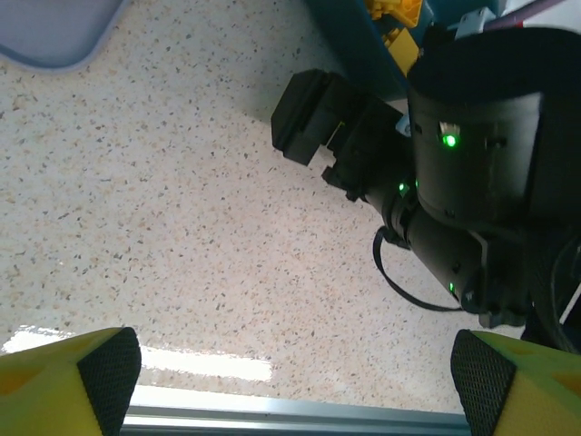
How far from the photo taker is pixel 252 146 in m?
0.291

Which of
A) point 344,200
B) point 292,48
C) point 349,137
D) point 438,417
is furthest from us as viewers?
point 438,417

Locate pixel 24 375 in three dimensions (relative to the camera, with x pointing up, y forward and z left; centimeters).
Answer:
(-3.1, 6.8, 5.2)

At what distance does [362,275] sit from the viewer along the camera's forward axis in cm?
35.9

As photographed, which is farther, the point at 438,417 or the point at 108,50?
the point at 438,417

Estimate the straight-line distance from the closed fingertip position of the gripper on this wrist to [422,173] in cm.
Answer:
9.2

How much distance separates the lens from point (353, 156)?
0.228 m

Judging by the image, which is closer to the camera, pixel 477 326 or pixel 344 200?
pixel 344 200

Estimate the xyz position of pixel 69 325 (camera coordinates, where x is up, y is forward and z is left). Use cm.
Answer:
(-7.2, 23.4, 14.8)

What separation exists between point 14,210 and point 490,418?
10.23 inches

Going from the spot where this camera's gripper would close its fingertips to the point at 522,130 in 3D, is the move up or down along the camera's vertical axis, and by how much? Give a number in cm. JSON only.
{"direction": "up", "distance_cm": 6.2}

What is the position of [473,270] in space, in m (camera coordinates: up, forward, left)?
(-0.024, 0.160, -0.083)

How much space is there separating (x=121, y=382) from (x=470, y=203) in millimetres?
130

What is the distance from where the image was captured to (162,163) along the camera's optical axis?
0.842 feet

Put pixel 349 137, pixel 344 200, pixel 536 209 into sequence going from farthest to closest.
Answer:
pixel 344 200, pixel 349 137, pixel 536 209

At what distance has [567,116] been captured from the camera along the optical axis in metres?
0.103

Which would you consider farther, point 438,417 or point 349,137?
point 438,417

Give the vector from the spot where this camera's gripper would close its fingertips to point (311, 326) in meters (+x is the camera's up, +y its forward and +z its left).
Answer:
(-0.068, 0.239, -0.019)

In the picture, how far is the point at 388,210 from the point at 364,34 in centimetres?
14.7

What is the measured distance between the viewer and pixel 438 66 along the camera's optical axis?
130 mm

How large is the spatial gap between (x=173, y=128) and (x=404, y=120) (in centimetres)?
16.2

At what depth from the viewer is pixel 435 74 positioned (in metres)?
0.128

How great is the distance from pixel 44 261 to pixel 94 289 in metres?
0.035

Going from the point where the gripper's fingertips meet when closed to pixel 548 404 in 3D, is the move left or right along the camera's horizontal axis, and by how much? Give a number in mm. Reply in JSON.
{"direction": "right", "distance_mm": 43}

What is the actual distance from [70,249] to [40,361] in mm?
188

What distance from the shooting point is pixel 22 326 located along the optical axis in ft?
0.726

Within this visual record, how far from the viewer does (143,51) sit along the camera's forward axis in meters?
0.245
